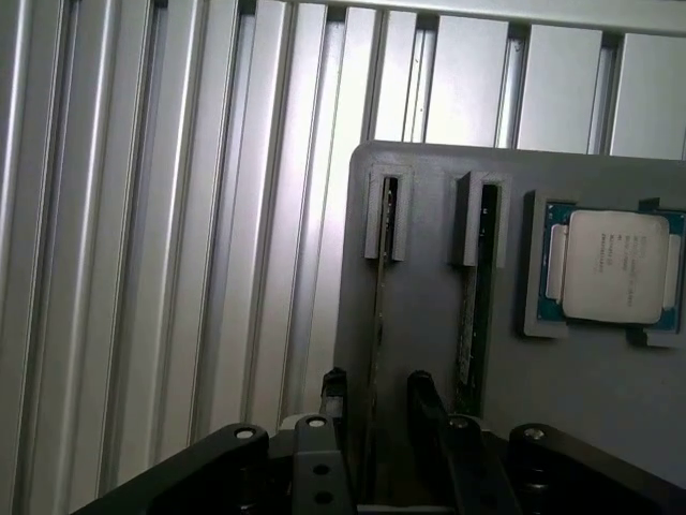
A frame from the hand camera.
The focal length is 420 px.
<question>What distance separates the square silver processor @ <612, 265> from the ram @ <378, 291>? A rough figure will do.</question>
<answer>9 centimetres.</answer>
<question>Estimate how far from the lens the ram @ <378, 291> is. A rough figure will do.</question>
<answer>16 centimetres.</answer>
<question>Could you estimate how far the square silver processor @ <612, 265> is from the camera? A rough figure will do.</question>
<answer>16 centimetres.</answer>
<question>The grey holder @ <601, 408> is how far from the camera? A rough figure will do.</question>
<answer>17 centimetres.</answer>
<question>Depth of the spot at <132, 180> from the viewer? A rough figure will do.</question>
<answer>19 centimetres.</answer>
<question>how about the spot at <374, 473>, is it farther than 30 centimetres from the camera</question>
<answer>No.</answer>
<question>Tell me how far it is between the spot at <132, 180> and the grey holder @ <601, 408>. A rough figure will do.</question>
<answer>23 centimetres.</answer>
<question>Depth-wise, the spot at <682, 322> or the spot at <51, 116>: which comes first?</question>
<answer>The spot at <682, 322>.</answer>
